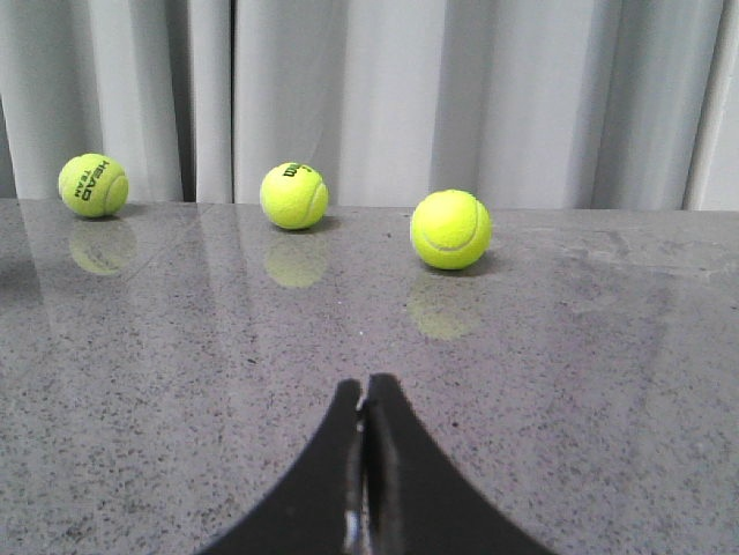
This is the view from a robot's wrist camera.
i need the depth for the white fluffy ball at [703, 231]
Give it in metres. not in view
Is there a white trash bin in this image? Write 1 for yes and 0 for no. 0
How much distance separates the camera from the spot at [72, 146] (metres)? approx. 0.695 m
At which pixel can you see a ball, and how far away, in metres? [449, 229], 0.456 m
